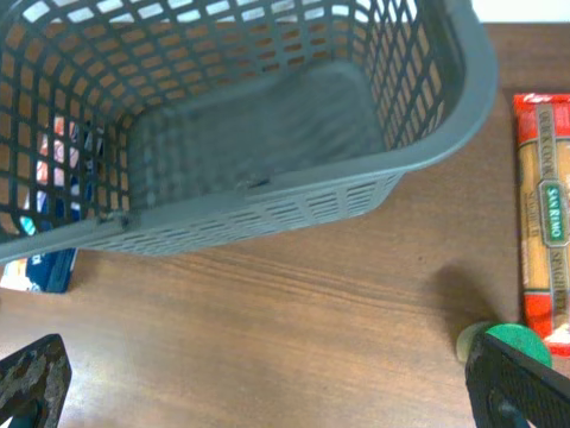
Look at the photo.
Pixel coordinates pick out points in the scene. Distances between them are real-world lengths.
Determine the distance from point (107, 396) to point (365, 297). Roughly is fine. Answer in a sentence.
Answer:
Taking depth into account, point (107, 396) and point (365, 297) are 377 mm apart.
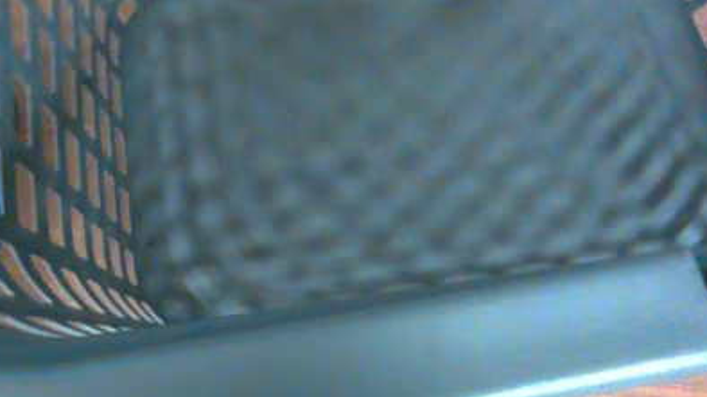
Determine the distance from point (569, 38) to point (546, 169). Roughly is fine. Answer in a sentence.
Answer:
Taking depth into account, point (569, 38) and point (546, 169) are 96 mm apart.
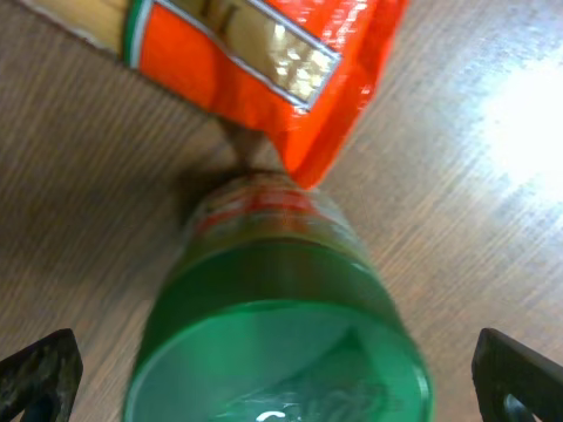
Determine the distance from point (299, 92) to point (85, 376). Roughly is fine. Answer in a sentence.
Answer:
Taking depth into account, point (299, 92) and point (85, 376) are 89 mm apart.
